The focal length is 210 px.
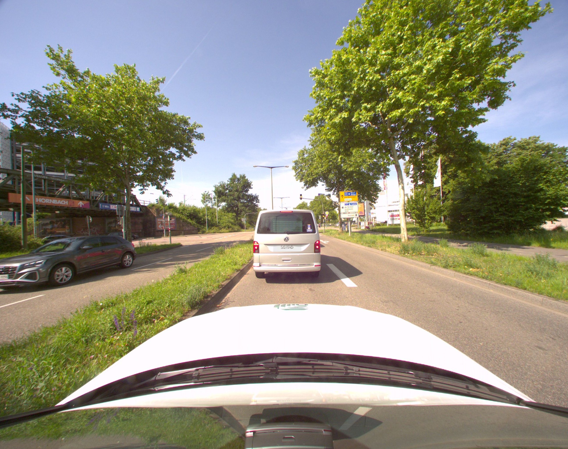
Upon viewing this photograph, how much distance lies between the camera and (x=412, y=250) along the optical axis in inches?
360

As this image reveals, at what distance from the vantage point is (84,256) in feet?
24.1

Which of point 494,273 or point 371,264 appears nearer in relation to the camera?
point 494,273

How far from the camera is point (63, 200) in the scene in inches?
1123

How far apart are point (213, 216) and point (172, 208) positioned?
57.5 ft

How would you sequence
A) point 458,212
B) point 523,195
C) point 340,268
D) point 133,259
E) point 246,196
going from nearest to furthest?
point 340,268, point 133,259, point 523,195, point 458,212, point 246,196

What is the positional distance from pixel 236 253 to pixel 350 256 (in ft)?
17.2

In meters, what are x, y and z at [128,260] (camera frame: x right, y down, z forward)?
(-6.92, 1.59, 9.24)

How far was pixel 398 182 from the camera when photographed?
40.3 feet

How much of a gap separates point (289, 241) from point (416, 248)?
631cm

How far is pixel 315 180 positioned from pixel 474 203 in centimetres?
1499

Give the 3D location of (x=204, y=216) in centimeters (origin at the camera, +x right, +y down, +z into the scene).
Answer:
(-2291, -185, 5813)

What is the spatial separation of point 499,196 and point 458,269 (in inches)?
452

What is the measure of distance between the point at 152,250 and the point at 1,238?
11.9 meters

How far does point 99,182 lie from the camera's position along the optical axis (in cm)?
1797

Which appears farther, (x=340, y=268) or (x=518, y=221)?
(x=518, y=221)

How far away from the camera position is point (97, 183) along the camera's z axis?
685 inches

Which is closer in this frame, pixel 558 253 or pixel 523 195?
pixel 558 253

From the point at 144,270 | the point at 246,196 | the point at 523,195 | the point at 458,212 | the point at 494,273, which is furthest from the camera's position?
the point at 246,196

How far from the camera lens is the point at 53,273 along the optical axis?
674cm

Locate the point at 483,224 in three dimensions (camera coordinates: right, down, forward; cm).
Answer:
(1387, 6, 1509)

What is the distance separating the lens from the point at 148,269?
8.48 meters

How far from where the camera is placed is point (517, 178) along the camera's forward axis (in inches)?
530
